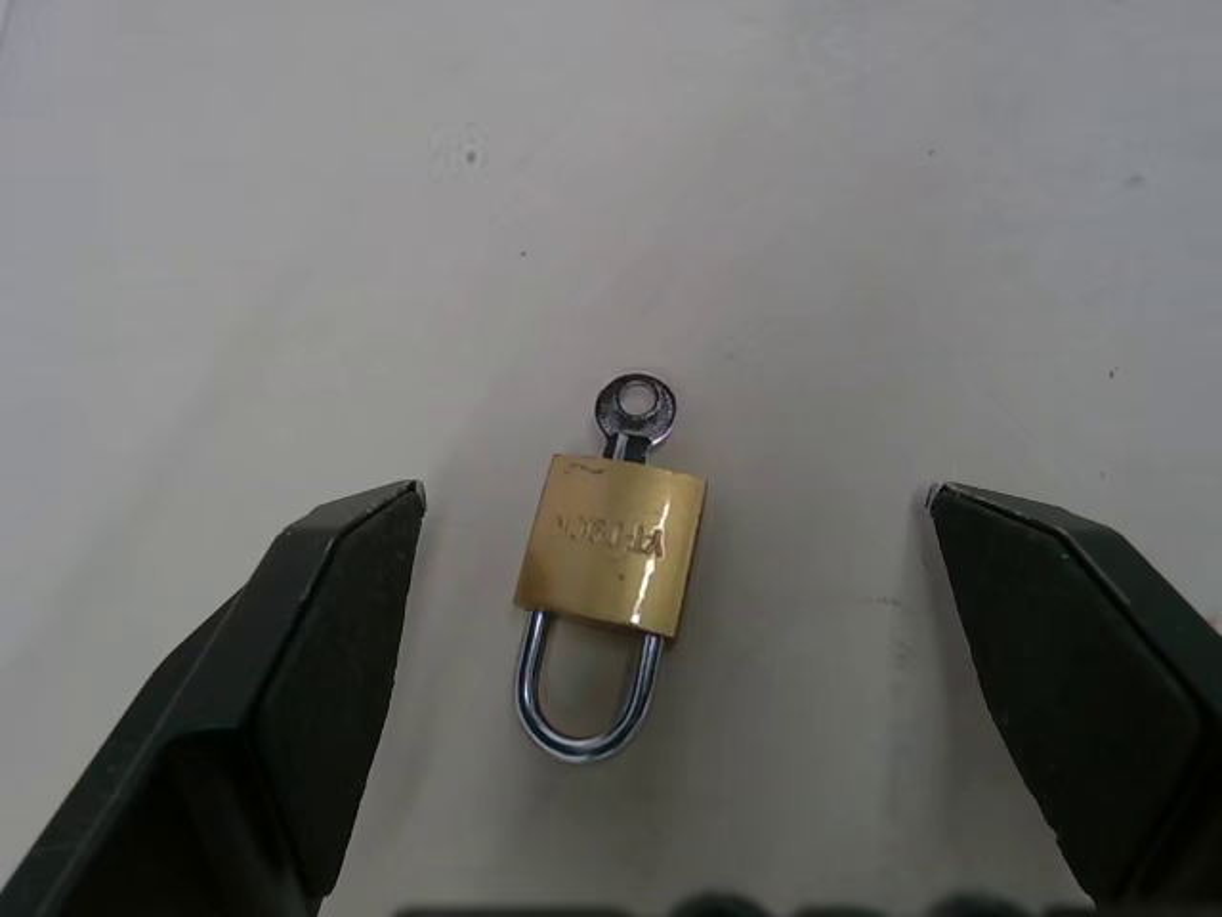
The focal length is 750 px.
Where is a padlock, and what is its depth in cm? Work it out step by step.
Position in the image: (617, 520)
Opposite edges: (564, 758), (648, 374)
Span in pixels = sqrt((648 - 564)^2 + (758 - 374)^2) = 393 px
Physical span: about 5.6 cm
Depth = focal length * physical span / span in pixels = 750 * 5.6 / 393 = 10.7 cm
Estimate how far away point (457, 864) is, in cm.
9.4
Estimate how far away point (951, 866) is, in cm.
8.6
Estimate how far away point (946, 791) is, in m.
0.090
